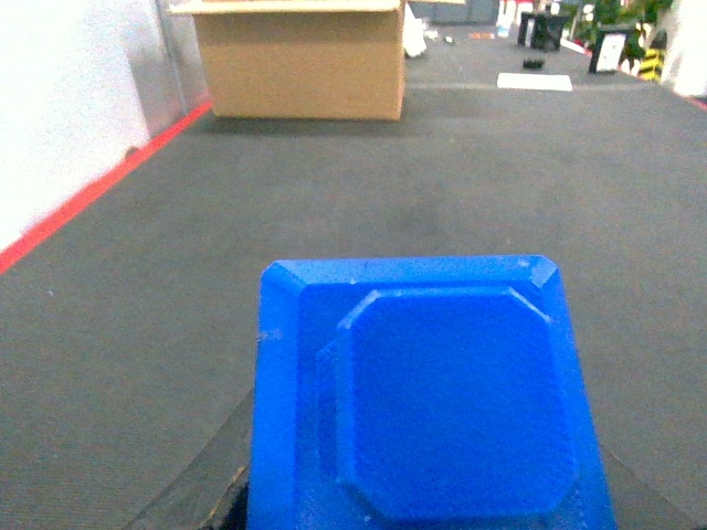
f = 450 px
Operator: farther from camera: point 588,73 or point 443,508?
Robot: Point 588,73.
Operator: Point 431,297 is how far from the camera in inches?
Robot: 2.5 inches.
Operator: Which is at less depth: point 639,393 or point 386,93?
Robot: Point 639,393.
